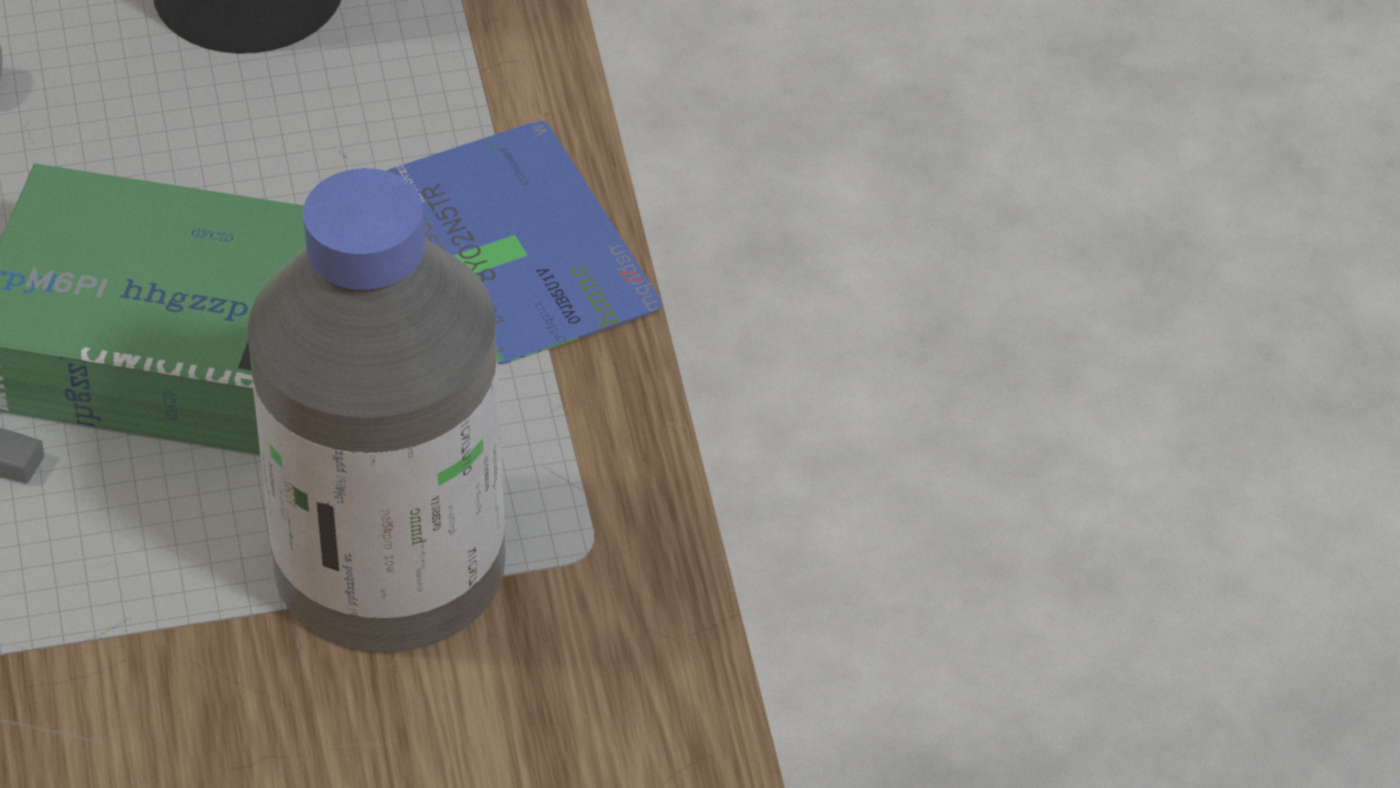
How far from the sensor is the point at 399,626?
1120 mm

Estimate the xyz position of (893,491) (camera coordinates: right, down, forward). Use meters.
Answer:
(0.097, 0.049, 2.088)

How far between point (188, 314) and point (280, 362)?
0.378ft

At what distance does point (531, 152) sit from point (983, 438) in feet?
2.904

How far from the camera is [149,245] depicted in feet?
3.893

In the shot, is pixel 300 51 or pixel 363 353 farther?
pixel 300 51

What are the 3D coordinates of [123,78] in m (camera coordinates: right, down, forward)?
(-0.176, -0.097, 1.274)

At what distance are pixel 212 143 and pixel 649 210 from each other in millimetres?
968

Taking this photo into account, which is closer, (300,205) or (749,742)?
(749,742)

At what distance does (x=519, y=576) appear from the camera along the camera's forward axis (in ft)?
3.763

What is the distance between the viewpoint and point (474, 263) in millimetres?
1223

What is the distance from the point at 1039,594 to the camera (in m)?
2.045

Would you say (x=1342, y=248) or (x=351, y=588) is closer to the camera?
(x=351, y=588)

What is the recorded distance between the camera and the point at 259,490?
1.166 m

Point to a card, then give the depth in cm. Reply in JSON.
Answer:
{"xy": [530, 238], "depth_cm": 123.0}

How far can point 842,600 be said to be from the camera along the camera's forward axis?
6.697 feet

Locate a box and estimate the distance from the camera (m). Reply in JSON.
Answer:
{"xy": [137, 304], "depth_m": 1.172}

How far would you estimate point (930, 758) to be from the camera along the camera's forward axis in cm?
197.8

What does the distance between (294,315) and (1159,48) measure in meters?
1.305
